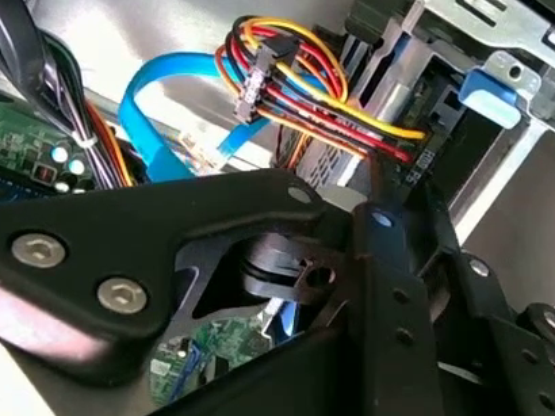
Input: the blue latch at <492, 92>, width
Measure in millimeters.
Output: Around 10mm, I'd say.
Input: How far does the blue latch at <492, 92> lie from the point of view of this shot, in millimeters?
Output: 139mm.
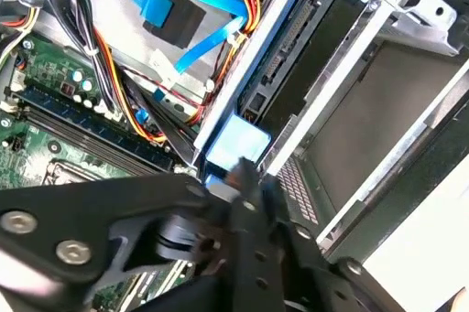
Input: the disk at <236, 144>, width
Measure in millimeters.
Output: Around 23mm, I'd say.
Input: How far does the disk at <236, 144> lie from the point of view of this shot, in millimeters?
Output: 175mm.
